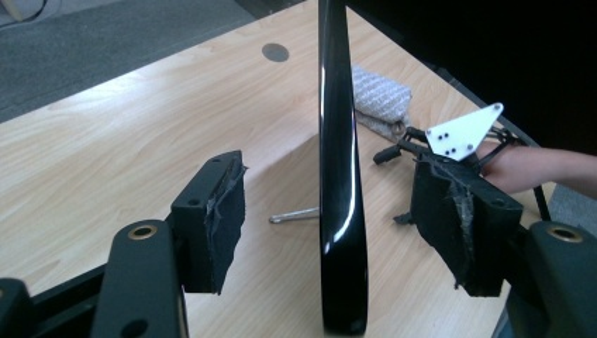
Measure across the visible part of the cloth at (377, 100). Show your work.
Actual span ≈ 8.1 cm
Edge pixels: (367, 125), (387, 79)
Span in pixels = sqrt((387 - 367)^2 + (125 - 79)^2) = 50 px
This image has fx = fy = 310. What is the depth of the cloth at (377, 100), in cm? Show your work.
Depth = focal length * actual span / span in pixels = 310 * 8.1 / 50 = 50.2 cm
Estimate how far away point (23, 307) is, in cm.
5.3
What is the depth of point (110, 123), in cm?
40.2
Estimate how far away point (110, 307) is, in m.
0.05
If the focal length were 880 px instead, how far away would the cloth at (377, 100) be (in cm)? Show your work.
Depth = focal length * actual span / span in pixels = 880 * 8.1 / 50 = 142.6 cm
